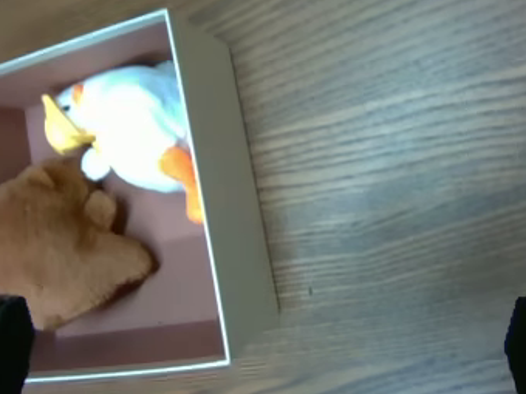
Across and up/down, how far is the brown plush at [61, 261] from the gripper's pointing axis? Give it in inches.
left 5.0 inches, down 5.0 inches

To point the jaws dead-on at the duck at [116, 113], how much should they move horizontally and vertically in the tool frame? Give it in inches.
left 3.4 inches, down 1.5 inches

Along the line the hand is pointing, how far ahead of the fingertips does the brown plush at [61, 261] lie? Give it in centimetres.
approximately 18.0 centimetres

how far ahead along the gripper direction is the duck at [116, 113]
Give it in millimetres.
approximately 205 millimetres

